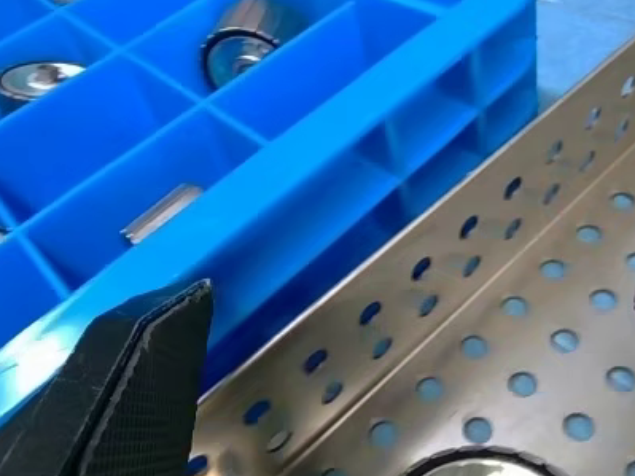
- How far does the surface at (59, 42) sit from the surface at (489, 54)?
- 15.8 cm
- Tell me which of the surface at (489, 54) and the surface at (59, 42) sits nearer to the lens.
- the surface at (489, 54)
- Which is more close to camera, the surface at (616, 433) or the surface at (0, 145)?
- the surface at (616, 433)
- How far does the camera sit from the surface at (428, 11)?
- 15.9 cm
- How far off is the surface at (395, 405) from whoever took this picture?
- 14.6 cm
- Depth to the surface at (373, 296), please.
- 13.0 cm
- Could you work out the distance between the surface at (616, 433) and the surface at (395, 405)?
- 4.8 cm
